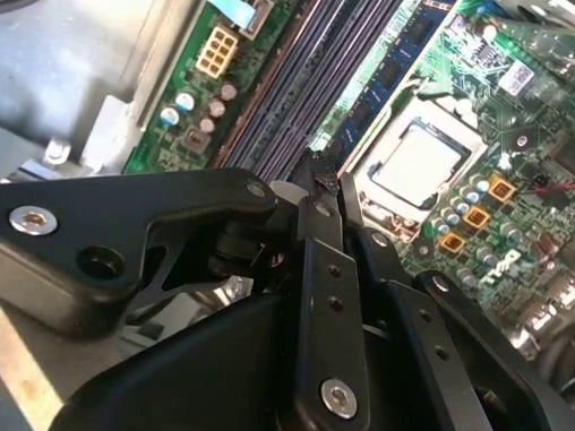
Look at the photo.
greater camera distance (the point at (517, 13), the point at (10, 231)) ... The point at (517, 13).
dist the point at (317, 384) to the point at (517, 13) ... 15.6 centimetres.
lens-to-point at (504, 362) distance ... 9.3 centimetres.
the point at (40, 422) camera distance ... 6.3 centimetres.
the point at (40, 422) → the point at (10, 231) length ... 2.7 centimetres.
